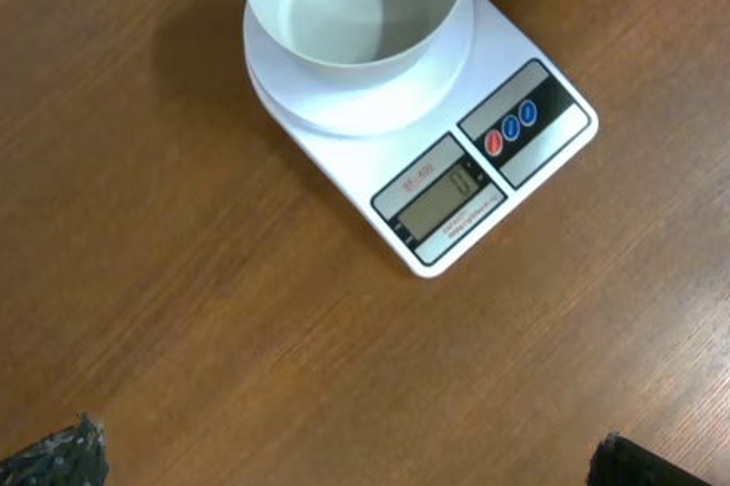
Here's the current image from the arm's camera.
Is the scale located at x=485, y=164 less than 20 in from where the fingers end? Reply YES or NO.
YES
